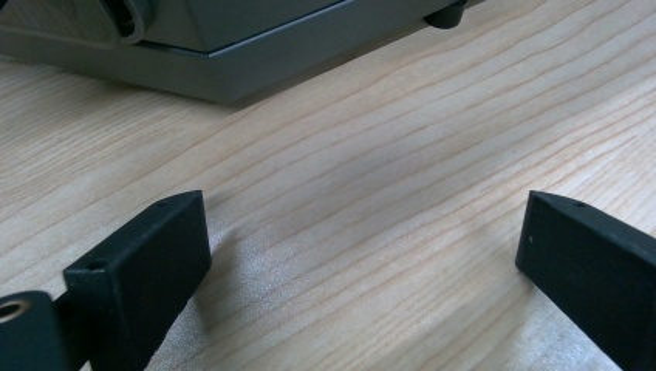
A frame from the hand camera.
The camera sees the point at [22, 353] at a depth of 24 millimeters.
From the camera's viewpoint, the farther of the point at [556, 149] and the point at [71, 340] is the point at [556, 149].
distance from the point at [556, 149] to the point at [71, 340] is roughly 84 millimeters
